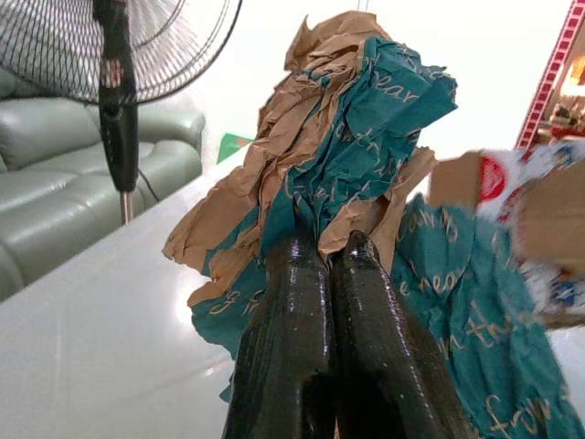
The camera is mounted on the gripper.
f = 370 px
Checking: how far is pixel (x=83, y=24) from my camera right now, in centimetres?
54.0 centimetres

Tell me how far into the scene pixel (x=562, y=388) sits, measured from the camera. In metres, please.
0.084 metres

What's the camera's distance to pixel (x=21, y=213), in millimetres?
944 millimetres

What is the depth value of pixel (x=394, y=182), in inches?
4.6 inches

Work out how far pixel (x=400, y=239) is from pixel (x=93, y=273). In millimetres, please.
240 millimetres

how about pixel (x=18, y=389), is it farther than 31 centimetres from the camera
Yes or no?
No

